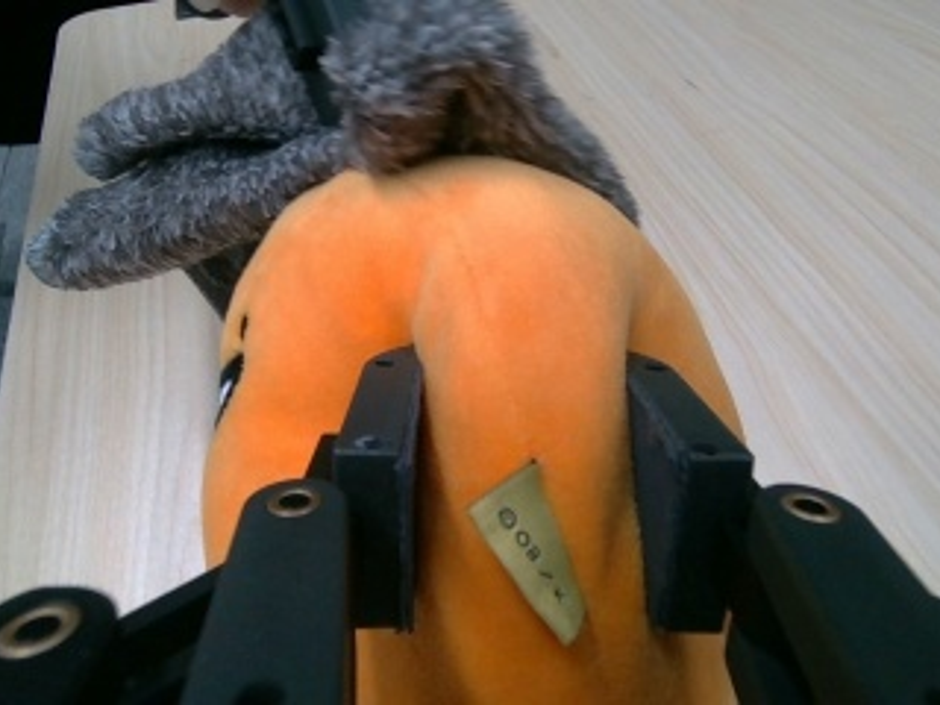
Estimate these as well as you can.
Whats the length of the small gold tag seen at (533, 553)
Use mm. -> 19 mm
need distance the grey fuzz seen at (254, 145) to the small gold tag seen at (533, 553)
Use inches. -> 4.3 in
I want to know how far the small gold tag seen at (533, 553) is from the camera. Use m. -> 0.081 m
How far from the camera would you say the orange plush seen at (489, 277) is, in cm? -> 8.8 cm
